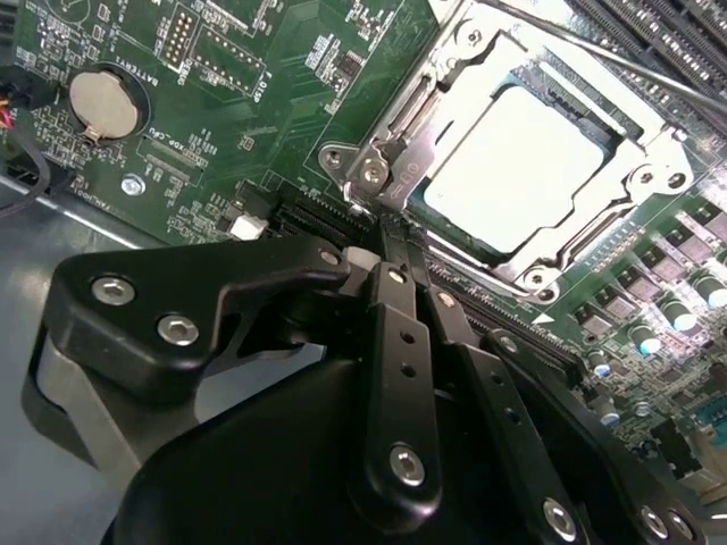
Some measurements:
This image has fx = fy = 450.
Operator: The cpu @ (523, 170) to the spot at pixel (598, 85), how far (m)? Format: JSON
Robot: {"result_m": 0.030}
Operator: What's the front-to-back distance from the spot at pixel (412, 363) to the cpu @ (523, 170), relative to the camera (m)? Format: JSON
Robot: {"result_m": 0.049}
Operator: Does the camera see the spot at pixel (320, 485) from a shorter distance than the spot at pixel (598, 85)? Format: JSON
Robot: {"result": true}
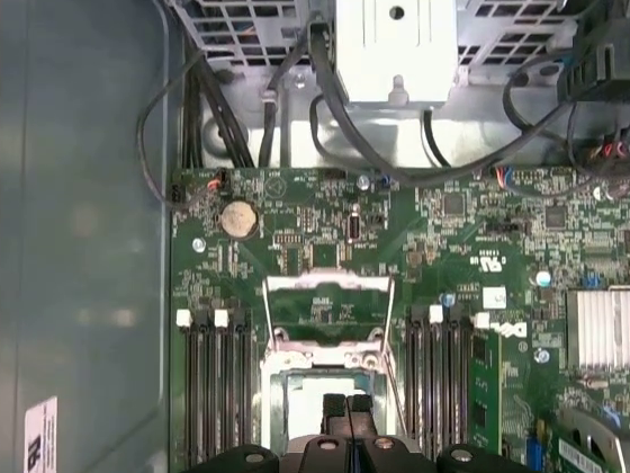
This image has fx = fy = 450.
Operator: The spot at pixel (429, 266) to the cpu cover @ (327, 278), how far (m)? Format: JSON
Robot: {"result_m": 0.058}
